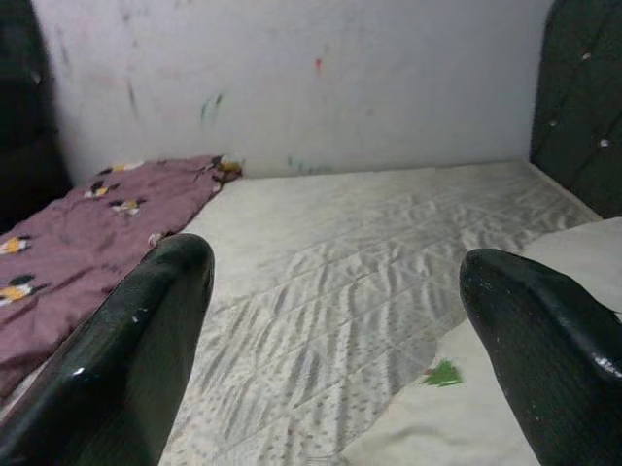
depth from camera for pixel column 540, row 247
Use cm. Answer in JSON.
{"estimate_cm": 67.0}
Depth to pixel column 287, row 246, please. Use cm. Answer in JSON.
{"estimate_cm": 101.2}
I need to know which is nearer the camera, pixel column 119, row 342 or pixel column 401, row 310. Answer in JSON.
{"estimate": "pixel column 119, row 342"}
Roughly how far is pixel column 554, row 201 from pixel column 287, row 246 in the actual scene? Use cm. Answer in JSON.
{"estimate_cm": 73.1}
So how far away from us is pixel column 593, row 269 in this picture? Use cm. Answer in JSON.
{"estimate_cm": 50.0}
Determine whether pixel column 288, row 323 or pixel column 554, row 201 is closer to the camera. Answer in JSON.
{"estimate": "pixel column 288, row 323"}
